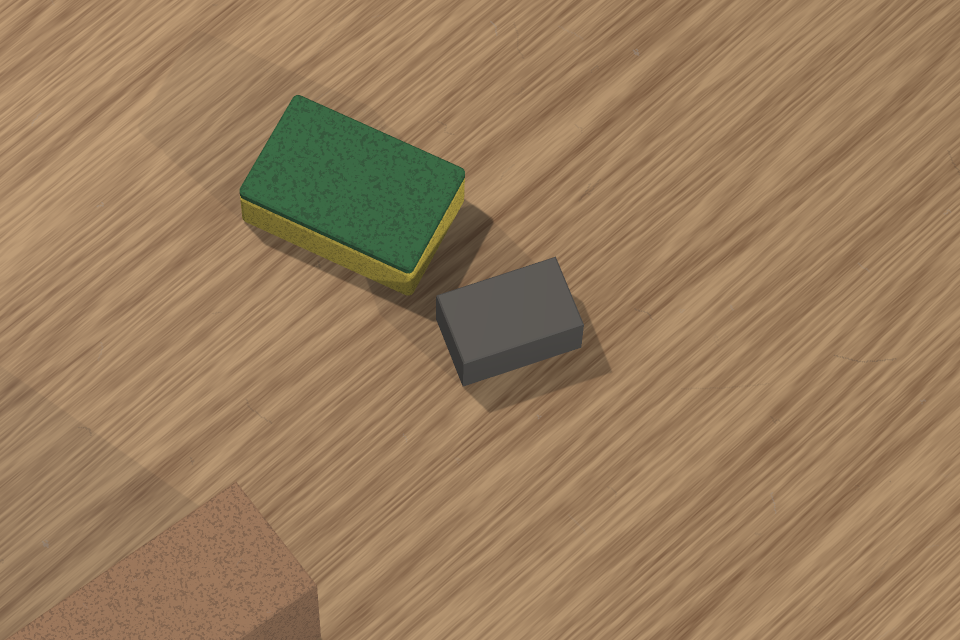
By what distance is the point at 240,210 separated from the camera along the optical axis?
1552 mm

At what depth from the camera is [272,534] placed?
1413 millimetres

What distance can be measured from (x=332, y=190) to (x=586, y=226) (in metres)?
0.123

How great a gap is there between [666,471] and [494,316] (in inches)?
4.15

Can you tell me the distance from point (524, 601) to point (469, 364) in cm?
11.0

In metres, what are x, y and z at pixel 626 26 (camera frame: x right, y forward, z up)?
(0.071, 1.597, 0.142)

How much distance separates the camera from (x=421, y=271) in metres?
1.531

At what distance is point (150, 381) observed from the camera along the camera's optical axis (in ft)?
4.974

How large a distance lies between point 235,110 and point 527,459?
0.225 meters

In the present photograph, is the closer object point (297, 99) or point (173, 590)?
point (173, 590)

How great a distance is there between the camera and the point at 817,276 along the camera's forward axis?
1.544 metres

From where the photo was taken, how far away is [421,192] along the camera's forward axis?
152.3 cm

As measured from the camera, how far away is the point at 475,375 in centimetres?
151.0

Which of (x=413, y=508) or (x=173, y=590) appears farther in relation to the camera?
(x=413, y=508)

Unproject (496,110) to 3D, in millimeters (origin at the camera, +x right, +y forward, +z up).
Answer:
(8, 1577, 100)

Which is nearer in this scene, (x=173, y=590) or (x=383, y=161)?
(x=173, y=590)

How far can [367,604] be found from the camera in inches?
58.03
